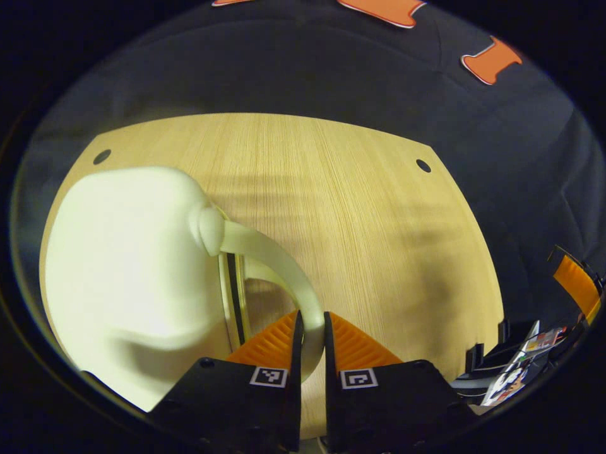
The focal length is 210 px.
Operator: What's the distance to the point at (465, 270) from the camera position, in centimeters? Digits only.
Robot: 38.0
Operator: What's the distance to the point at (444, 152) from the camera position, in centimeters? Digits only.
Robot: 58.9
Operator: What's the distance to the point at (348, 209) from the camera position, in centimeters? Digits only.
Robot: 38.7
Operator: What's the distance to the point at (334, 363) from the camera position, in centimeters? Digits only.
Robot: 7.8
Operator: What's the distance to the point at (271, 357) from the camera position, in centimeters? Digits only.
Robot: 8.3
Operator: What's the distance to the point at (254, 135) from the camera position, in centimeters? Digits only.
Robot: 43.9
